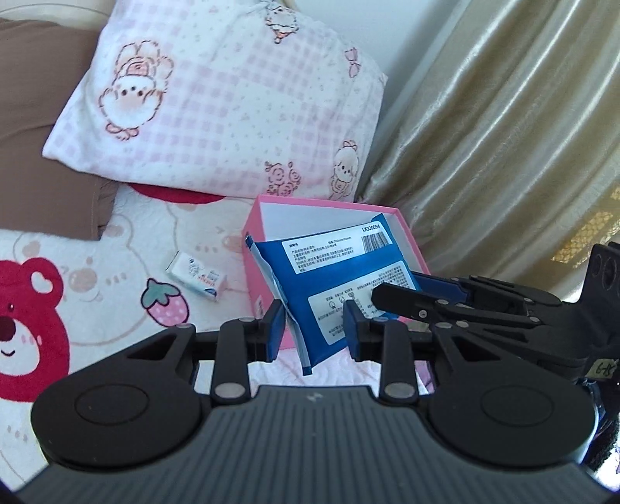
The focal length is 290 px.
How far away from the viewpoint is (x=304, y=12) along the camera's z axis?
508mm

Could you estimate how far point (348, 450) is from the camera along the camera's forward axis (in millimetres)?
44

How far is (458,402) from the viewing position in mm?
52

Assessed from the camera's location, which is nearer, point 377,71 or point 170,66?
point 170,66

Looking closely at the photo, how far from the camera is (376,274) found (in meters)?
0.192

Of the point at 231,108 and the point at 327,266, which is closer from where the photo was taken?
the point at 327,266

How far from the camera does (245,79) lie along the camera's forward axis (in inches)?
17.05

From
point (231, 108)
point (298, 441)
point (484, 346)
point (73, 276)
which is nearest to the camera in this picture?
point (298, 441)

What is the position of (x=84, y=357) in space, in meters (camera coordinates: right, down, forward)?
(-0.294, 0.153, 0.263)

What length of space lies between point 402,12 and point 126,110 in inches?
29.87

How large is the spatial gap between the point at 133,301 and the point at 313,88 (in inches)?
19.47

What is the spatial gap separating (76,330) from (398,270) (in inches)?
15.70

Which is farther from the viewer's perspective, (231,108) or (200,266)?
(231,108)

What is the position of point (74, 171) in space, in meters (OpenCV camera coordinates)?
(-0.355, -0.100, 0.315)

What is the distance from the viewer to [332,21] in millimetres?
570

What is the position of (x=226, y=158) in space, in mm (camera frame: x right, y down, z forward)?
(-148, -139, 474)

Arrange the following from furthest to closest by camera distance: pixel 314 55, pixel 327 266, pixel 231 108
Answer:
pixel 314 55, pixel 231 108, pixel 327 266

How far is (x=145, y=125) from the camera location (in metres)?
0.341

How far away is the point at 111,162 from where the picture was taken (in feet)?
1.089

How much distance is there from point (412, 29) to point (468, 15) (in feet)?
0.648

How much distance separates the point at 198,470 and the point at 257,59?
53.2 centimetres

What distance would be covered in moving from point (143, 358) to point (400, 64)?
3.169ft

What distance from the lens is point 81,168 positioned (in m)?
0.316
